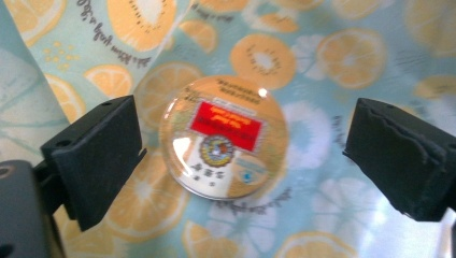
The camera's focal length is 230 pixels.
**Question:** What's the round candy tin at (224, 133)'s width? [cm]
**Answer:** My estimate is 6.9 cm.

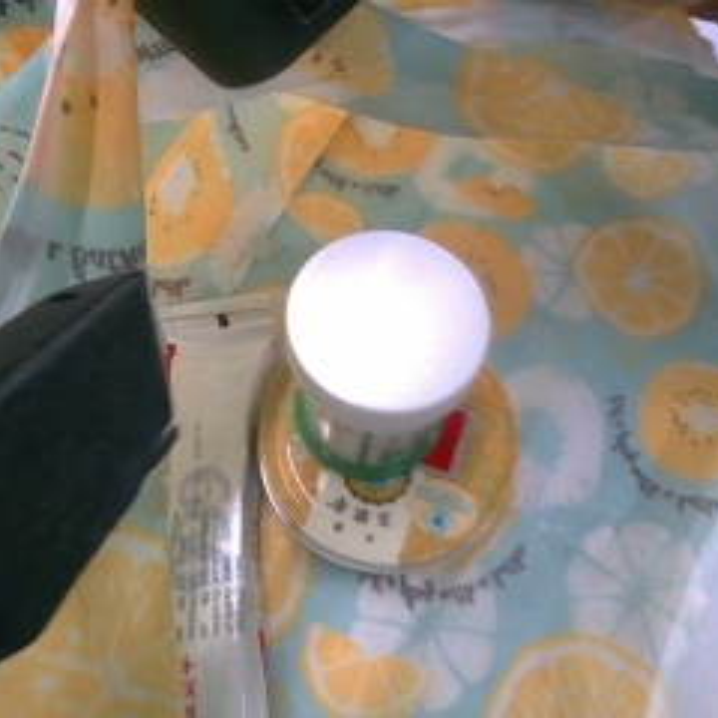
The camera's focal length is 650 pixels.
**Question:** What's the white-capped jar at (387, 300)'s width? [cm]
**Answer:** My estimate is 3.7 cm.

